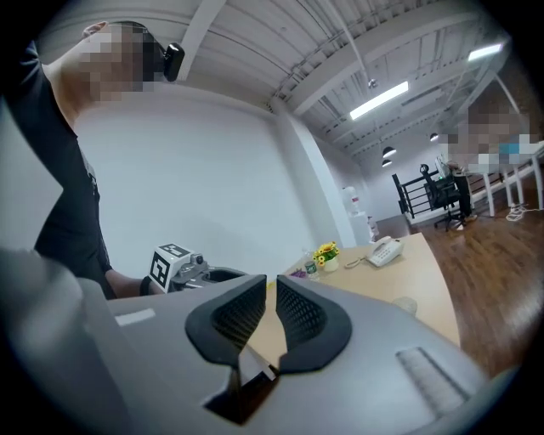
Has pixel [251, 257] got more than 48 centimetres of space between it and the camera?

Yep

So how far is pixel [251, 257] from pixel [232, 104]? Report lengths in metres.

1.617

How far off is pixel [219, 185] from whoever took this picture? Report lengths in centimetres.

90.0

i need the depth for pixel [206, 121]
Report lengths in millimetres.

955

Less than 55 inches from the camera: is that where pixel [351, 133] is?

Nope

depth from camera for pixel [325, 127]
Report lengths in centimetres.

273.3

